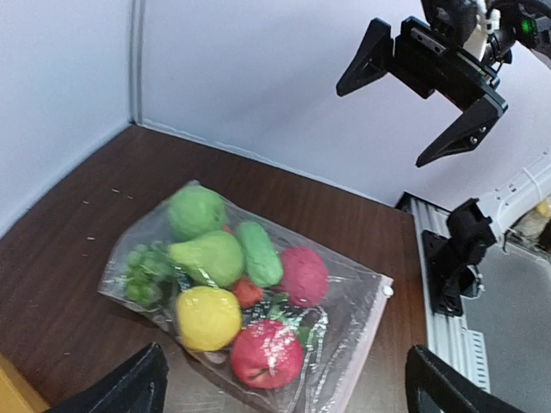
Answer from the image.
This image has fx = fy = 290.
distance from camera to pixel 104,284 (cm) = 30
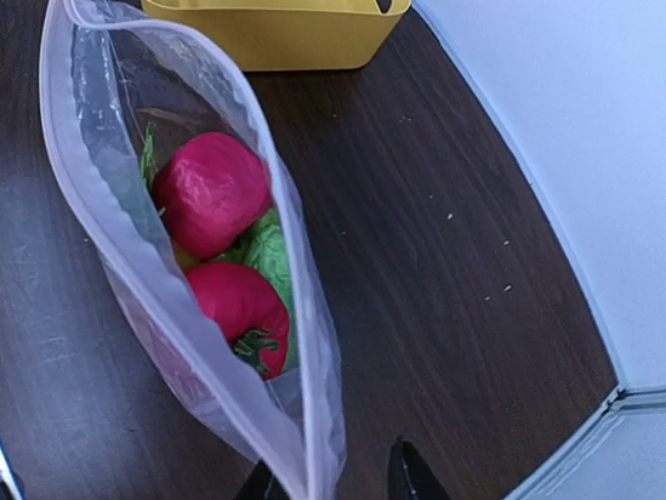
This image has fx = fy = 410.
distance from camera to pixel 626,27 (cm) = 35
